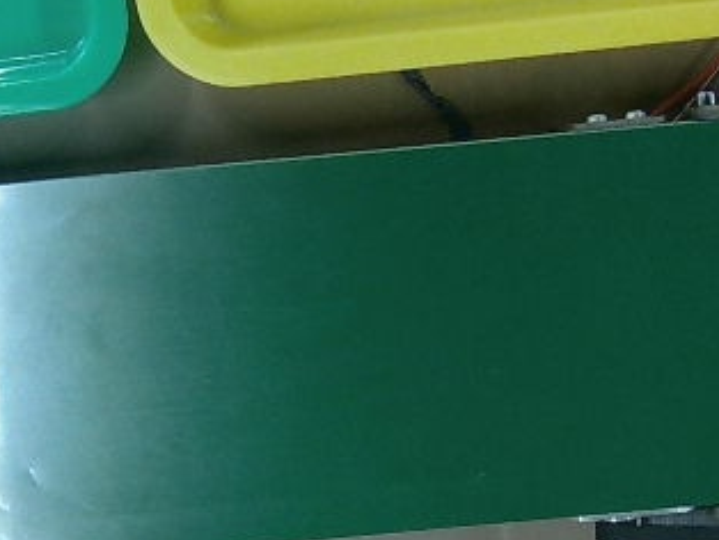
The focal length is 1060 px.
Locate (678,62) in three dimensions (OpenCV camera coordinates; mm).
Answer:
(138, -89, 456)

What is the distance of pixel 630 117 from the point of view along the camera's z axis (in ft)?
1.305

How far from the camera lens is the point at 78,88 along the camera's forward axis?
0.440 metres

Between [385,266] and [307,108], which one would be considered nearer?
[385,266]

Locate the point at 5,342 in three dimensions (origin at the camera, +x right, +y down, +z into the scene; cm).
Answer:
(-13.3, 2.8, 41.1)

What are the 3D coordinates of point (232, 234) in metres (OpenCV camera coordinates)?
(-0.047, -0.013, 0.402)

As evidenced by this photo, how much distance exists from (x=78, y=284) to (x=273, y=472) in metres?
0.102

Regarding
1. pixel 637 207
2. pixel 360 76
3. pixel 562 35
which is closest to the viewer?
pixel 637 207

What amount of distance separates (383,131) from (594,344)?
0.445 ft

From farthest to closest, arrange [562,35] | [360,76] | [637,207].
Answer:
[360,76] > [562,35] > [637,207]

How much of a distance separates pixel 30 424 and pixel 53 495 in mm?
29

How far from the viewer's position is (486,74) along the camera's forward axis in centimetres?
46.0

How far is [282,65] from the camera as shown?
0.436 meters

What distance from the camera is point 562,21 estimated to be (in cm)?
42.9

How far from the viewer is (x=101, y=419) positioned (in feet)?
1.354

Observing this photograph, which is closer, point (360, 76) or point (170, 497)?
point (170, 497)

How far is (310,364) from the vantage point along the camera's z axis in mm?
406

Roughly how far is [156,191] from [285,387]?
3.43 inches

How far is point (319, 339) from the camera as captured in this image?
0.405m

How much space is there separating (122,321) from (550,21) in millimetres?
206

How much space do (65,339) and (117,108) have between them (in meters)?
0.113

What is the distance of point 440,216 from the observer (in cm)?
39.6
